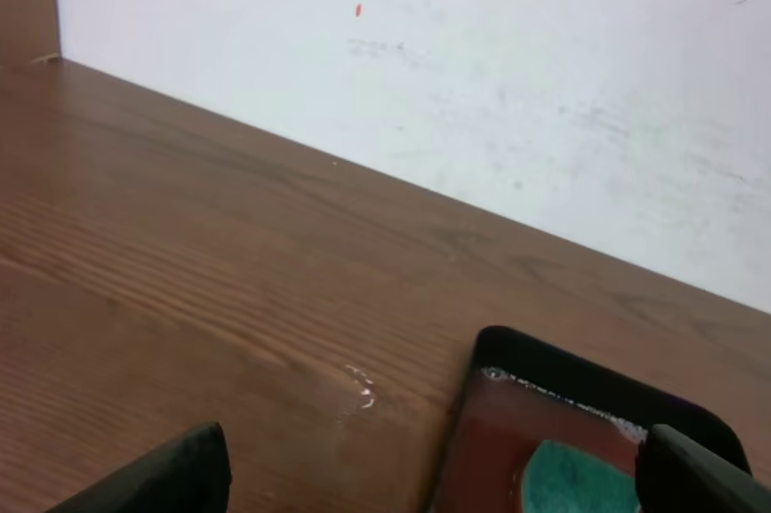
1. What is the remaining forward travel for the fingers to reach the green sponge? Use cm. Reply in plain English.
Close to 11.6 cm.
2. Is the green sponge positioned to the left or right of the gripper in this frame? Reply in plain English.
For the green sponge, it's right.
